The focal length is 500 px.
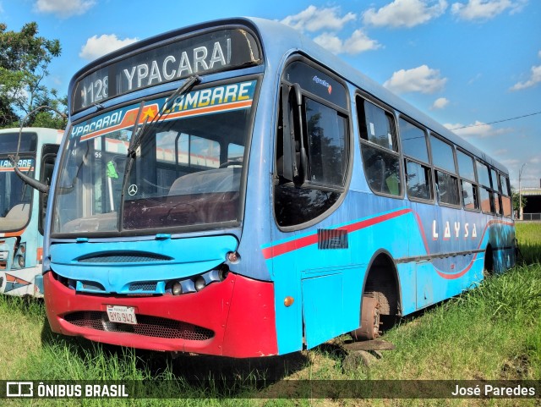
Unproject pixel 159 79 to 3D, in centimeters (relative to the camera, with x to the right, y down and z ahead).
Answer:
(-96, -106, 430)

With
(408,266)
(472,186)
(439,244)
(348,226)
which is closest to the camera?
(348,226)

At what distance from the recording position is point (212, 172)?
3.86 metres

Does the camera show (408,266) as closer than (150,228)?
No

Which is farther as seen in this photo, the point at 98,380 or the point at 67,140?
the point at 67,140

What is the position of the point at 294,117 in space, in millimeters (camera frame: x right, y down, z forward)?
(183, -657, 3809)

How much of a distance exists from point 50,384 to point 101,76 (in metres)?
2.81

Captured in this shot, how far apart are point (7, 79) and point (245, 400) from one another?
745 inches

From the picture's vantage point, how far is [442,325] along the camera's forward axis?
586cm

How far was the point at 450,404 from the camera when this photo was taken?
160 inches

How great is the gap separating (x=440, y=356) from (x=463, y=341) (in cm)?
55

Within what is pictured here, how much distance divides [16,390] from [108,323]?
1.03 m

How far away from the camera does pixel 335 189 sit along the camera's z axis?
446 centimetres

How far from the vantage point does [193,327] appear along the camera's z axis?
3605 millimetres

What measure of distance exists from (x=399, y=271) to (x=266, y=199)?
9.07 feet

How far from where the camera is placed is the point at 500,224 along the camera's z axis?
11.8 meters

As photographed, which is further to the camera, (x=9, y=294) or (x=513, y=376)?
(x=9, y=294)

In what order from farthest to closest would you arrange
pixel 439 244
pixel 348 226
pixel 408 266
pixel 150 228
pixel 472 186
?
pixel 472 186
pixel 439 244
pixel 408 266
pixel 348 226
pixel 150 228

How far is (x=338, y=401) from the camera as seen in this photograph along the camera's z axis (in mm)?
4184

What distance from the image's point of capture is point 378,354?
16.6ft

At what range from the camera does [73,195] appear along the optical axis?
15.3ft

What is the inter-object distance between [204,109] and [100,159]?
1.25 meters

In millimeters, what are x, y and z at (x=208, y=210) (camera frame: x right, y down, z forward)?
(-452, 49, 3637)
